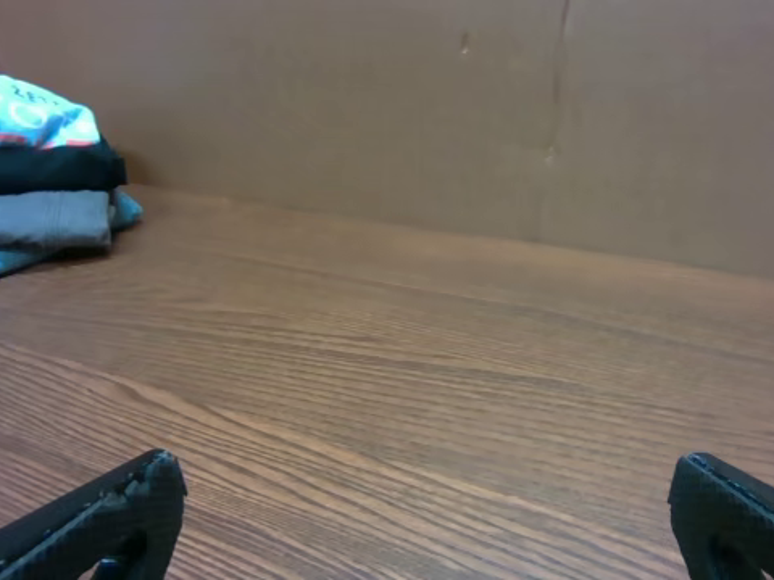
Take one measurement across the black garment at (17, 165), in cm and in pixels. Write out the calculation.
True size ≈ 4.9 cm
Edges: (16, 148), (20, 193)
Apparent size = √((20 - 16)² + (193 - 148)²) = 45 px
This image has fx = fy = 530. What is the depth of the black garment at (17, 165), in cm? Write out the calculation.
Depth = focal length · true size / apparent size = 530 · 4.9 / 45 = 57.7 cm
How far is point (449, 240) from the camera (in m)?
0.638
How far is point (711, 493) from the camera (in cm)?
8.2
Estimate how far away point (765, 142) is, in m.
0.504
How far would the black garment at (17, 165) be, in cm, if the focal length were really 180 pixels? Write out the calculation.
Depth = focal length · true size / apparent size = 180 · 4.9 / 45 = 19.6 cm
